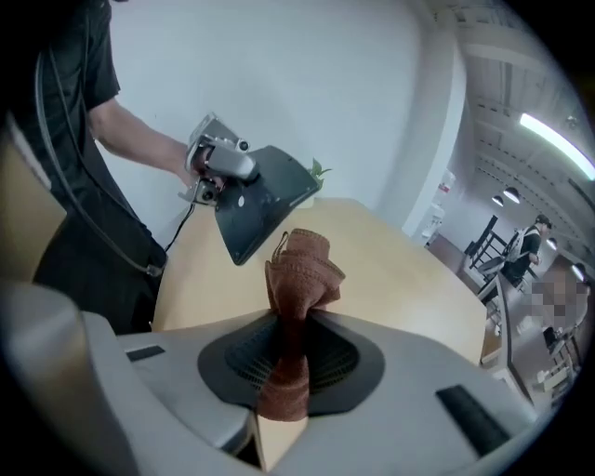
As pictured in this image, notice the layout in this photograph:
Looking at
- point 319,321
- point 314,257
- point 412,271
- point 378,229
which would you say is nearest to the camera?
point 319,321

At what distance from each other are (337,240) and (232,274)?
359mm

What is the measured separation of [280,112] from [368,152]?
24.07 inches

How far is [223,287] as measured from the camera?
0.275 m

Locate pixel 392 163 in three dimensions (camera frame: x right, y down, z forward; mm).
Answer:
(765, -585, 921)

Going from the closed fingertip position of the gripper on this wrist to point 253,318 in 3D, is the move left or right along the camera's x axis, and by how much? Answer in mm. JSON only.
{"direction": "left", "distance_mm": 23}

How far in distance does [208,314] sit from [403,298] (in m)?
0.475

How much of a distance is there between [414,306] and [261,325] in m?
0.430

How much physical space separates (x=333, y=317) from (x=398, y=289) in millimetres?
381

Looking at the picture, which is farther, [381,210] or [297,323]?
[381,210]

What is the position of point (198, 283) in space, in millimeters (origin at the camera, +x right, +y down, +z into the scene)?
(-224, 107, 268)

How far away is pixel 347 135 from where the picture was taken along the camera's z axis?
0.651 metres

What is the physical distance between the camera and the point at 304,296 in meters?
0.095

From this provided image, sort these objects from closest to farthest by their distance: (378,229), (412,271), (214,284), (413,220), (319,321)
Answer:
(319,321)
(214,284)
(412,271)
(378,229)
(413,220)

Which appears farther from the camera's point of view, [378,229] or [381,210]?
[381,210]

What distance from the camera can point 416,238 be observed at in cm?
148.7

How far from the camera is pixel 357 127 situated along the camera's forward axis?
644 millimetres

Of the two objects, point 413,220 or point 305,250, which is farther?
point 413,220

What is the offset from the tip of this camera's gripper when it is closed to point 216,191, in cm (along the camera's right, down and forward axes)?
(-11.7, -12.1, 8.3)

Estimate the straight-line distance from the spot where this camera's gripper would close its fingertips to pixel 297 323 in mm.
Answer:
20

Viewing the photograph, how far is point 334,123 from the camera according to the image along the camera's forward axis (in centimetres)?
58.6

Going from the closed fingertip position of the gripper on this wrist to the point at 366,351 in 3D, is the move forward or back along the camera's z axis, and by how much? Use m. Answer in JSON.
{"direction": "back", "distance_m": 0.062}

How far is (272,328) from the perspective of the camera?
8.3 centimetres

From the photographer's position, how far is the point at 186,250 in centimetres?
33.2

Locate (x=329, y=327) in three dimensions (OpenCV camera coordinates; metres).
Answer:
(0.018, 0.053, 0.071)

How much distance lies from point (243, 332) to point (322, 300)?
0.201 ft

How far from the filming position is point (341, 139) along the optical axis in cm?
65.7
